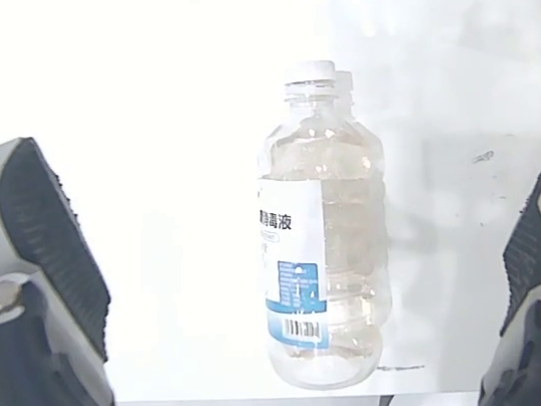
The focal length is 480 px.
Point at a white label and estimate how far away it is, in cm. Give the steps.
Pixel: (292, 209)
Edges: (289, 181), (298, 347)
Size in pixels = sqrt((298 - 289)^2 + (347 - 181)^2) = 166 px
Real size ≈ 8.9 cm
Distance from the camera = focal length * real size / size in pixels = 480 * 8.9 / 166 = 25.7 cm
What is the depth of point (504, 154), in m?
0.295
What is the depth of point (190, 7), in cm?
32.6
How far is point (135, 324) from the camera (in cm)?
34.7
